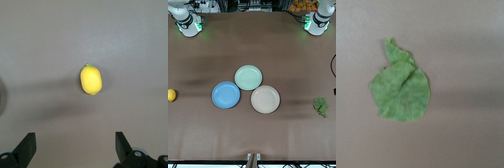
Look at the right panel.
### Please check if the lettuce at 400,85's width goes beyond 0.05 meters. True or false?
true

